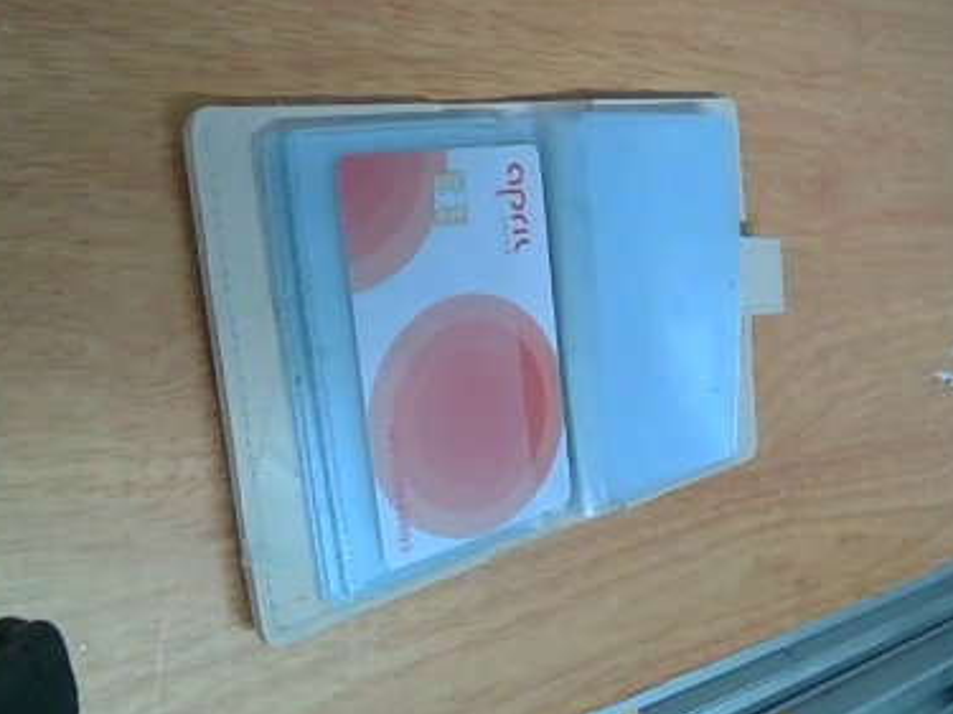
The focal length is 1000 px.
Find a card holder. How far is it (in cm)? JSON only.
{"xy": [641, 176], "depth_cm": 24.1}
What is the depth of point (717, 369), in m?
0.266
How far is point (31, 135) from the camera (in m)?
0.167
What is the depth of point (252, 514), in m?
0.190
